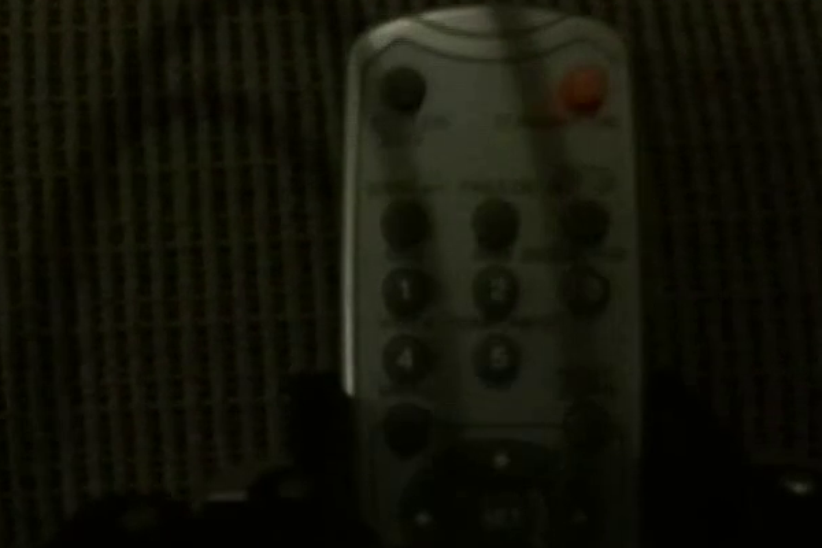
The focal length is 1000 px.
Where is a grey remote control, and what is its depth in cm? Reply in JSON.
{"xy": [495, 329], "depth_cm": 15.5}
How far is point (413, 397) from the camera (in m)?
0.154
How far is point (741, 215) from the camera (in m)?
0.188
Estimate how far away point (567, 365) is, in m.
0.154
